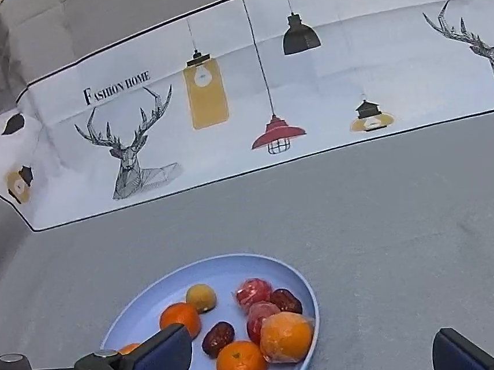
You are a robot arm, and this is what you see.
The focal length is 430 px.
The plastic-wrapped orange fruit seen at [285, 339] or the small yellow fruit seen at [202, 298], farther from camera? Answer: The small yellow fruit
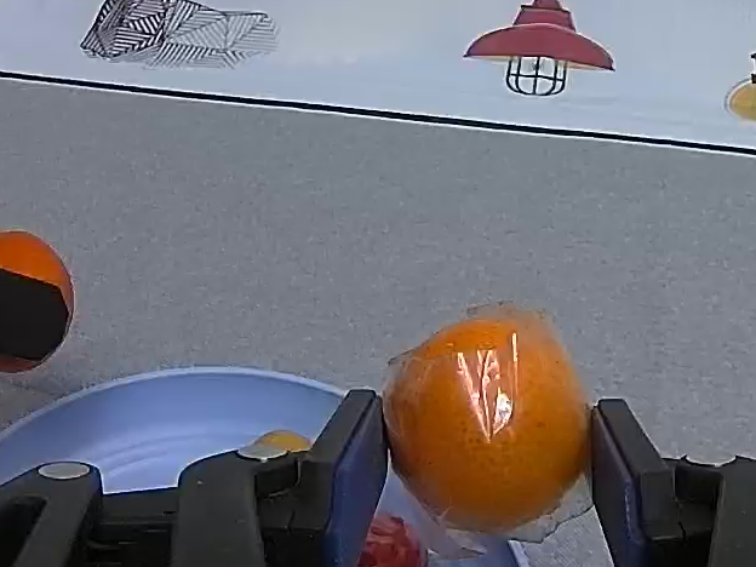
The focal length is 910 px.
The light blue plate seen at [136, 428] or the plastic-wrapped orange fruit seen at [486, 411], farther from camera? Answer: The light blue plate
